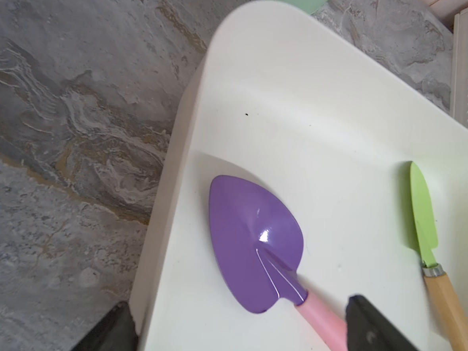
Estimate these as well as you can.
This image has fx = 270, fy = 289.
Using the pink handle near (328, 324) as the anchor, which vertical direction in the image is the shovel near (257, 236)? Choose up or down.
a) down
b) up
b) up
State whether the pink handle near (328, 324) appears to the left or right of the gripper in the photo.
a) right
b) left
a) right
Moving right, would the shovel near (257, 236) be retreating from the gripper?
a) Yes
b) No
a) Yes
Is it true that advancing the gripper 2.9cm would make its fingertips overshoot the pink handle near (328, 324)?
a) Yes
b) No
b) No
